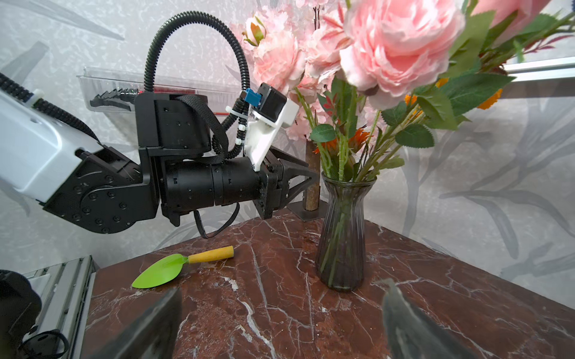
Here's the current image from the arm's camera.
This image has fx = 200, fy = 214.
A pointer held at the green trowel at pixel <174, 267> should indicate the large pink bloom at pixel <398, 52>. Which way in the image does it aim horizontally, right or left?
Right
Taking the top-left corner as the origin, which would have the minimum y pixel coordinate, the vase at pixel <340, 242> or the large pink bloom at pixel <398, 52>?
The large pink bloom
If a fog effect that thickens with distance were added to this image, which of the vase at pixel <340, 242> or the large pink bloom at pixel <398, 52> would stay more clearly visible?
The large pink bloom
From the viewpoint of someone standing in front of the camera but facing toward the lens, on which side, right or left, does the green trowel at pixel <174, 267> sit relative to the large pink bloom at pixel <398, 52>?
Right
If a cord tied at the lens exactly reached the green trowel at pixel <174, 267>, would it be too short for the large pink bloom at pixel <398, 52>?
No
